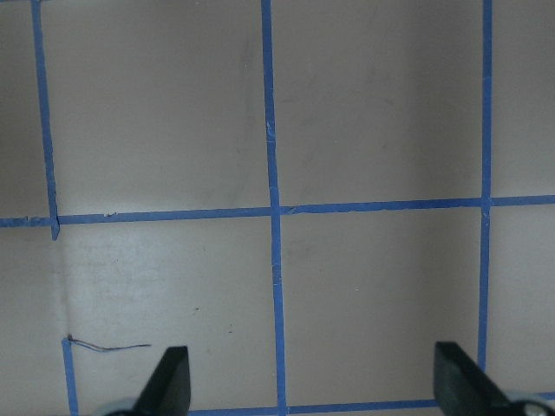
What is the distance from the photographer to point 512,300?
47.0 cm

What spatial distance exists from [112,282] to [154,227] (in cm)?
8.1

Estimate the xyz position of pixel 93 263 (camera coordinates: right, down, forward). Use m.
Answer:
(-0.211, 0.062, 0.456)

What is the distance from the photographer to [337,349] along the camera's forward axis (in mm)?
473

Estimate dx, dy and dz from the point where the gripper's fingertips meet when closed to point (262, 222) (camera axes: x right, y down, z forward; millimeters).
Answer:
(-31, -42, 293)

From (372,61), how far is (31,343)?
1.646 ft

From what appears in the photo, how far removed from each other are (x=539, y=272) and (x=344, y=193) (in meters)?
0.247

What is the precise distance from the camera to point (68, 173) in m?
0.443

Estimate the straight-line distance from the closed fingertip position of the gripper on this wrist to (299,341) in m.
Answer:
0.326

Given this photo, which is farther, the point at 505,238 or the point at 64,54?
the point at 505,238

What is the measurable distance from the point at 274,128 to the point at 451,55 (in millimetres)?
206

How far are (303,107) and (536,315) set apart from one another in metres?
0.365

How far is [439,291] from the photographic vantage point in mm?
467

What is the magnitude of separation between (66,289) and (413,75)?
454mm

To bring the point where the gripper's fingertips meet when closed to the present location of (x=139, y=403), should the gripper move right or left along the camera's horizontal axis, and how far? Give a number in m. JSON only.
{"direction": "left", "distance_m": 0.051}

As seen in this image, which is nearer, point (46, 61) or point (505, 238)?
point (46, 61)

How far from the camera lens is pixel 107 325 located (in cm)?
46.5

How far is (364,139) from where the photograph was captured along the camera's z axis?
44.4 centimetres

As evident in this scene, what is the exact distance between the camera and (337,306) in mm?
467

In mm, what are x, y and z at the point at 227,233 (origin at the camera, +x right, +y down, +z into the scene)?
(-58, 29, 455)

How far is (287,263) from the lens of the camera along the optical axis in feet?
1.509

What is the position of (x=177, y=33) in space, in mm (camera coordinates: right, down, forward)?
(-108, -185, 427)

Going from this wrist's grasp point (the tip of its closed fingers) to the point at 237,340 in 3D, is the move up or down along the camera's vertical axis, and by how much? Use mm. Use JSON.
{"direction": "down", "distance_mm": 96}

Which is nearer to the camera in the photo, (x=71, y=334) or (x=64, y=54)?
(x=64, y=54)

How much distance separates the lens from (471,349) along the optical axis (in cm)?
47.7
